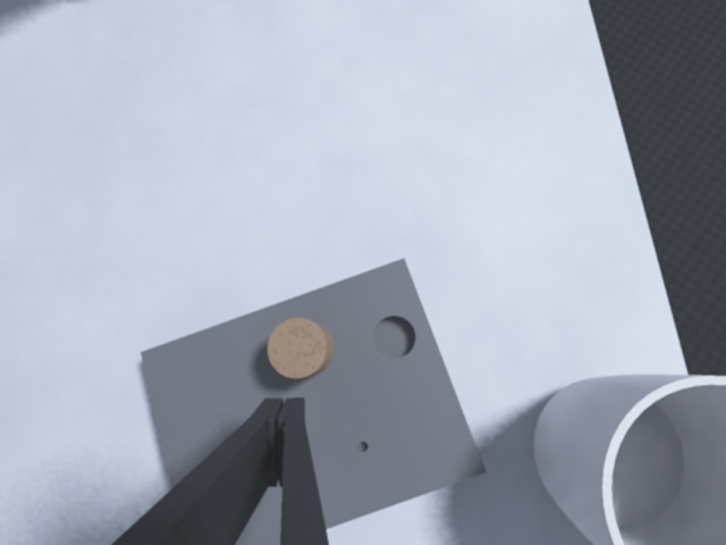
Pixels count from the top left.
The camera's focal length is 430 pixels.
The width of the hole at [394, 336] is 2 cm.
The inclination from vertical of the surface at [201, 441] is 90°.
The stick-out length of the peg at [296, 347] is 2 cm.
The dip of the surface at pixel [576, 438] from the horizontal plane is 89°.
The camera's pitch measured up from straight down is 13°.
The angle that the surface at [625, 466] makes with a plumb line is 90°.
